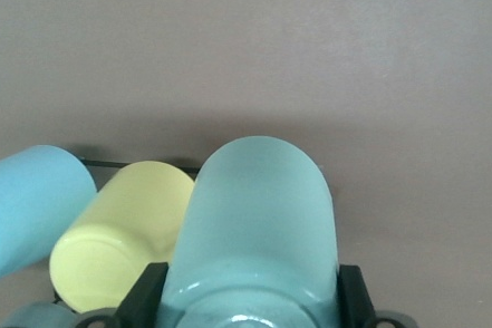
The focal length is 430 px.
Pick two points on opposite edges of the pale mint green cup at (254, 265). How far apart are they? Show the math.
Actual span ≈ 5.8 cm
Opposite edges: (170, 265), (338, 265)
Apparent span = 338 − 170 = 168 px
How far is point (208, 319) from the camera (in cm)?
12.5
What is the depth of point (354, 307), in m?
0.12
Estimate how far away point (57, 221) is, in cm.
26.8
